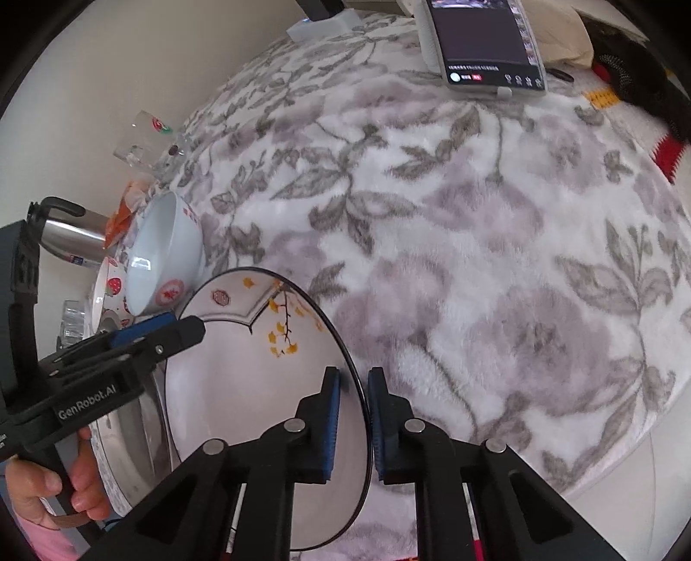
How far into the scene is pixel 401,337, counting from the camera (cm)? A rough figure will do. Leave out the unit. 13
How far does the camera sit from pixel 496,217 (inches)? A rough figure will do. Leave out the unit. 5
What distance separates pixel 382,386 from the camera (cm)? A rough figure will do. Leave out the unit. 10
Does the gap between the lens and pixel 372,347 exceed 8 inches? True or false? False.
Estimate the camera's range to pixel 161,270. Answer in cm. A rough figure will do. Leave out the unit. 15
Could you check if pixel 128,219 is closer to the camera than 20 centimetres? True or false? False.
